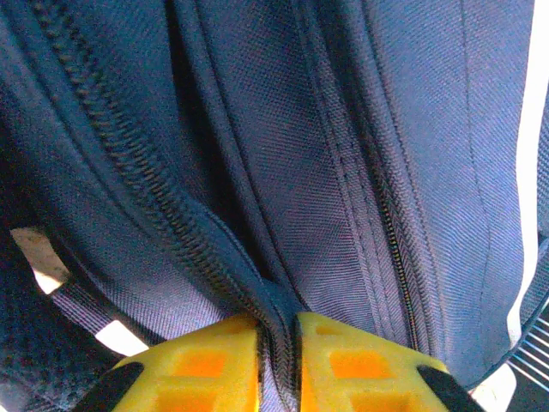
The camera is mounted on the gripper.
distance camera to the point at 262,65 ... 7.8 cm
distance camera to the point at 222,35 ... 7.4 cm
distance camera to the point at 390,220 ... 9.3 cm
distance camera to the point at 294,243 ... 9.9 cm
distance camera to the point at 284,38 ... 7.5 cm
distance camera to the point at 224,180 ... 8.9 cm
